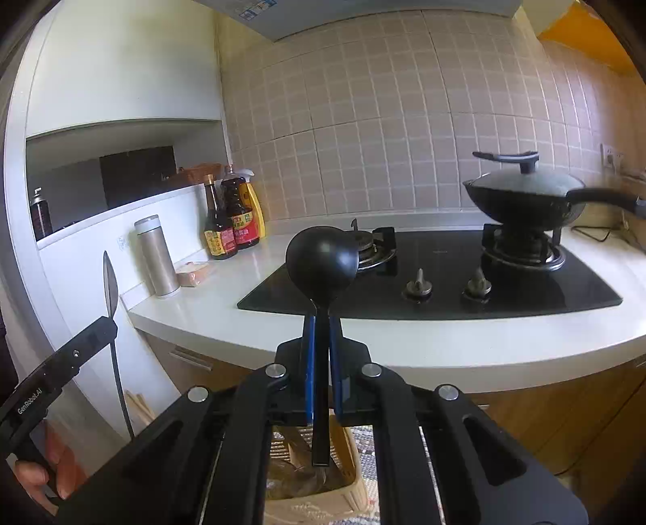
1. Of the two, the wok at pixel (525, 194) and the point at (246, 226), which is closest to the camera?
The nearer one is the wok at pixel (525, 194).
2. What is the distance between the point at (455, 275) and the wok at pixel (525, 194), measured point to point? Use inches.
~7.7 inches
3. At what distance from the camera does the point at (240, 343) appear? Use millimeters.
Looks like 327 millimeters.
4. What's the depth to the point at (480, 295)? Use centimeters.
It's 31.1 centimeters away.
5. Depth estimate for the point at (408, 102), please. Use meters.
The depth is 0.603 meters.
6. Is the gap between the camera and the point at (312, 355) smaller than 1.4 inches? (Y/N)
N
